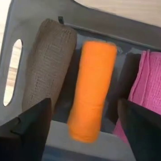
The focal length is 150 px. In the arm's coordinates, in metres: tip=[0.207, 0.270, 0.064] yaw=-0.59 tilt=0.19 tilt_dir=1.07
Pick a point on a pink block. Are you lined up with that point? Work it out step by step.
Pink block: at (158, 85)
Going straight down, the gripper lands at: (86, 102)
Offset right in the image ≈ 0.070 m
Offset up in the image ≈ 0.008 m
Image right, in the arm's axes = (cos(yaw), sin(yaw)) = (cos(-0.59), sin(-0.59)) = (0.831, -0.556)
Image up, in the arm's axes = (-sin(yaw), cos(yaw)) = (0.556, 0.831)
Move = offset right * image right + offset up * image up = 0.070 * (0.831, -0.556) + 0.008 * (0.556, 0.831) = (0.063, -0.032) m
New position = tip + move = (0.207, 0.270) + (0.063, -0.032) = (0.270, 0.238) m
Length of the move = sqrt(0.063^2 + (-0.032)^2) = 0.071 m
Lined up (within 0.02 m)? 0.071 >= 0.02, so no
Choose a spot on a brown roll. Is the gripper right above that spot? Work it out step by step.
Brown roll: at (49, 62)
Going straight down, the gripper lands at: (86, 102)
Offset right in the image ≈ -0.033 m
Offset up in the image ≈ 0.030 m
Image right, in the arm's axes = (cos(yaw), sin(yaw)) = (cos(-0.59), sin(-0.59)) = (0.831, -0.556)
Image up, in the arm's axes = (-sin(yaw), cos(yaw)) = (0.556, 0.831)
Move = offset right * image right + offset up * image up = -0.033 * (0.831, -0.556) + 0.030 * (0.556, 0.831) = (-0.011, 0.043) m
New position = tip + move = (0.207, 0.270) + (-0.011, 0.043) = (0.196, 0.313) m
Length of the move = sqrt((-0.011)^2 + 0.043^2) = 0.044 m
Lined up (within 0.02 m)? 0.044 >= 0.02, so no
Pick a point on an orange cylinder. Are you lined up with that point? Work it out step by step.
Orange cylinder: at (93, 87)
Going straight down, the gripper lands at: (86, 102)
Offset right in the image ≈ 0.005 m
Offset up in the image ≈ 0.012 m
Image right, in the arm's axes = (cos(yaw), sin(yaw)) = (cos(-0.59), sin(-0.59)) = (0.831, -0.556)
Image up, in the arm's axes = (-sin(yaw), cos(yaw)) = (0.556, 0.831)
Move = offset right * image right + offset up * image up = 0.005 * (0.831, -0.556) + 0.012 * (0.556, 0.831) = (0.011, 0.007) m
New position = tip + move = (0.207, 0.270) + (0.011, 0.007) = (0.218, 0.277) m
Length of the move = sqrt(0.011^2 + 0.007^2) = 0.013 m
Lined up (within 0.02 m)? 0.013 < 0.02, so yes
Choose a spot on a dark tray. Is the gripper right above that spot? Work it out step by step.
Dark tray: at (19, 26)
Going straight down, the gripper lands at: (86, 102)
Offset right in the image ≈ -0.076 m
Offset up in the image ≈ 0.070 m
Image right, in the arm's axes = (cos(yaw), sin(yaw)) = (cos(-0.59), sin(-0.59)) = (0.831, -0.556)
Image up, in the arm's axes = (-sin(yaw), cos(yaw)) = (0.556, 0.831)
Move = offset right * image right + offset up * image up = -0.076 * (0.831, -0.556) + 0.070 * (0.556, 0.831) = (-0.024, 0.100) m
New position = tip + move = (0.207, 0.270) + (-0.024, 0.100) = (0.183, 0.370) m
Length of the move = sqrt((-0.024)^2 + 0.100^2) = 0.103 m
Lined up (within 0.02 m)? 0.103 >= 0.02, so no
